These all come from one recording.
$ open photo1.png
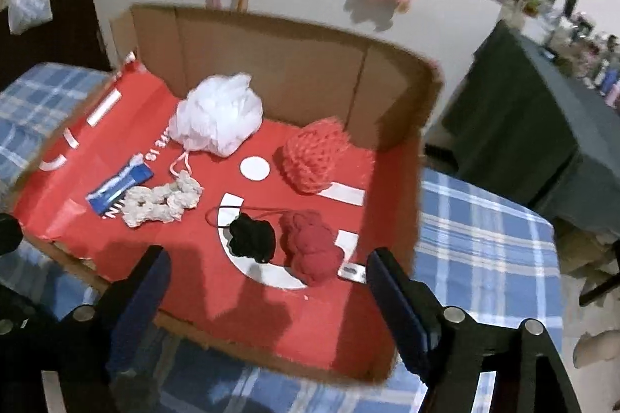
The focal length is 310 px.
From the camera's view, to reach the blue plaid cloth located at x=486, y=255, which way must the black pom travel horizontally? right
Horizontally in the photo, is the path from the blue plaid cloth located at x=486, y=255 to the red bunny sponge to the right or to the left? left
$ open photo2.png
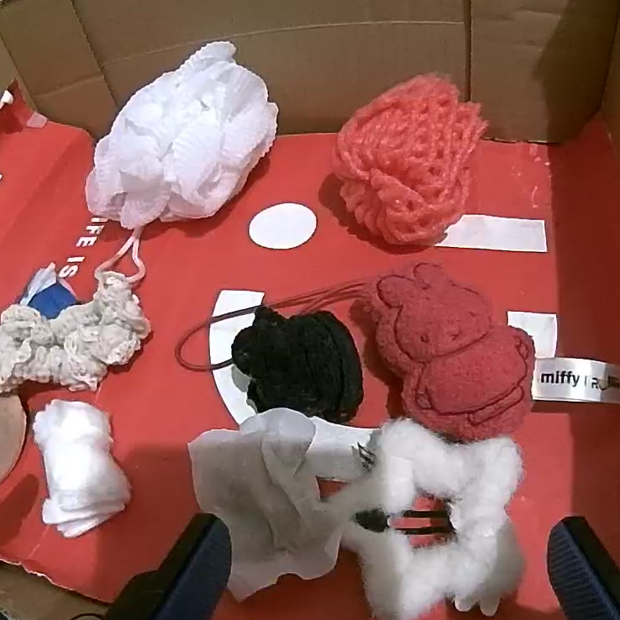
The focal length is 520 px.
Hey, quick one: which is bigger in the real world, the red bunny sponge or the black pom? red bunny sponge
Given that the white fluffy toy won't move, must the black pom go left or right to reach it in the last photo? right
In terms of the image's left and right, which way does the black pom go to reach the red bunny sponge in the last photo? right
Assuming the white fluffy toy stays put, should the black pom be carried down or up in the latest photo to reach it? down
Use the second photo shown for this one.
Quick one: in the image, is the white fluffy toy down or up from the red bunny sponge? down
